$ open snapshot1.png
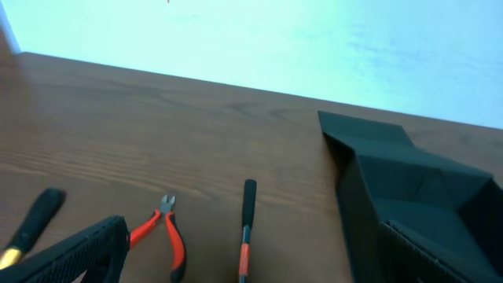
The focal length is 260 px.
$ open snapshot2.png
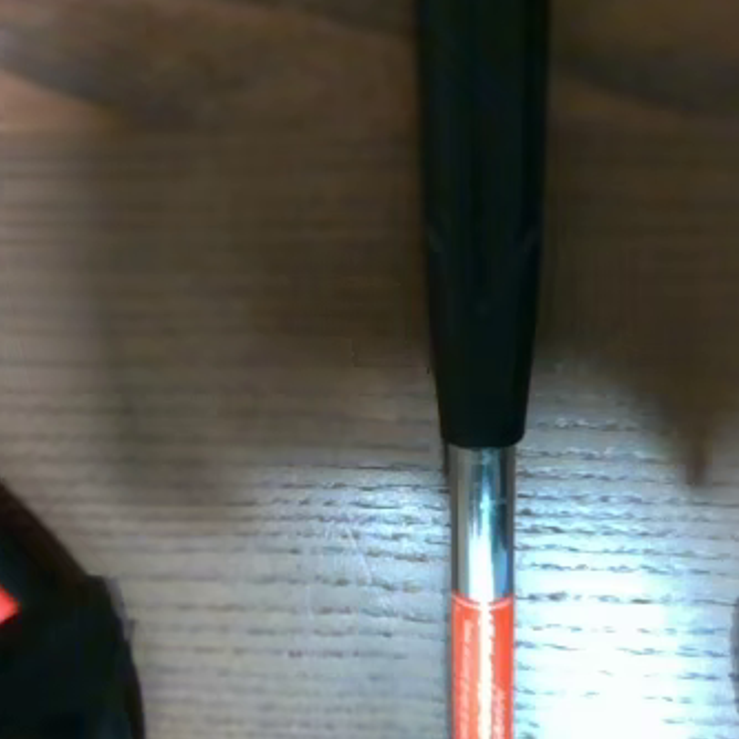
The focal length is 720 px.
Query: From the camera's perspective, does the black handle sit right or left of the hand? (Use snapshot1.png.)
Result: left
